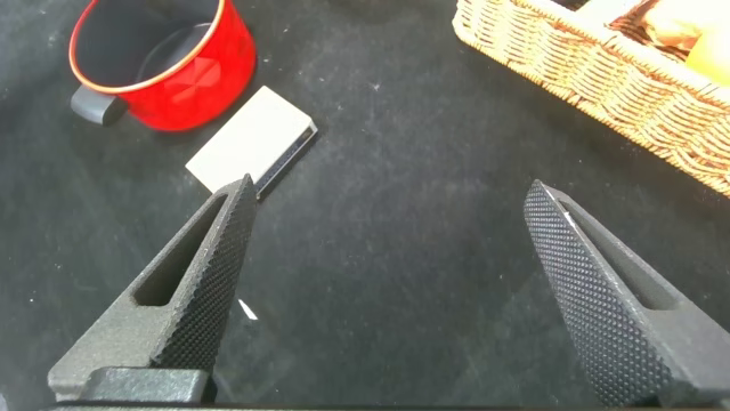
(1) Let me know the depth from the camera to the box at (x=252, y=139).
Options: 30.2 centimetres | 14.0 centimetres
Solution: 30.2 centimetres
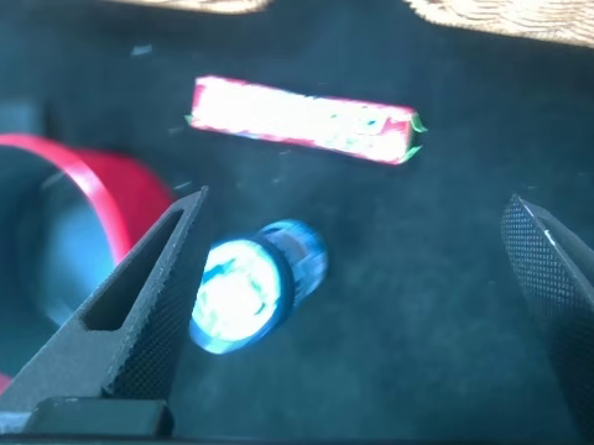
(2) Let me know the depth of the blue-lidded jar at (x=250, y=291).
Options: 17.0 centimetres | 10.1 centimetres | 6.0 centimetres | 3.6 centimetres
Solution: 17.0 centimetres
